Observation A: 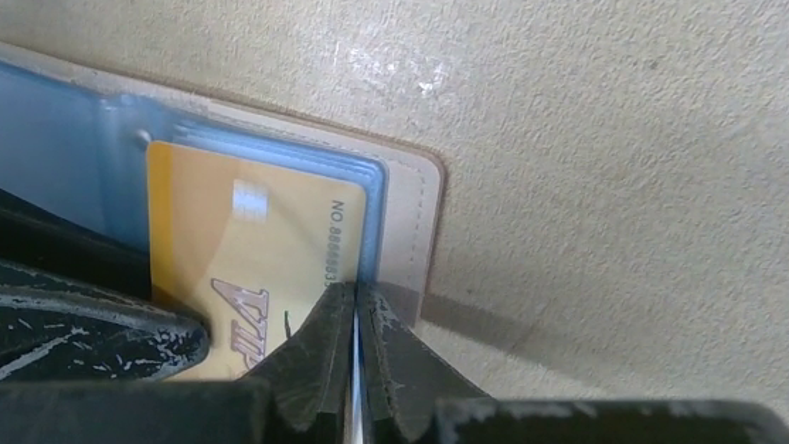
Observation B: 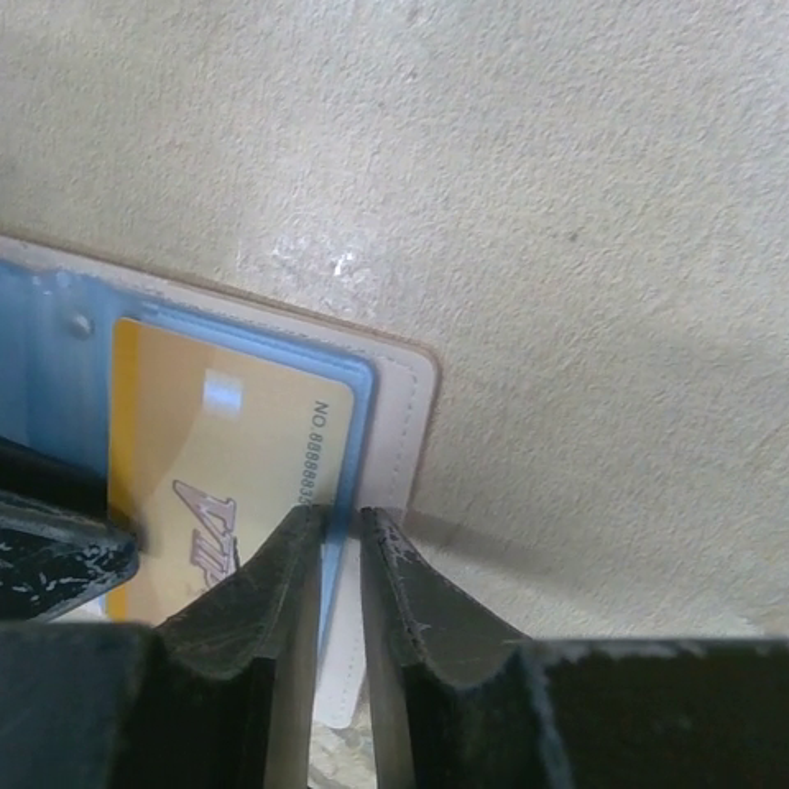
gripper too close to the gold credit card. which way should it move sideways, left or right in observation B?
Right.

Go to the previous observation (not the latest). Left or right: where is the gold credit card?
Left.

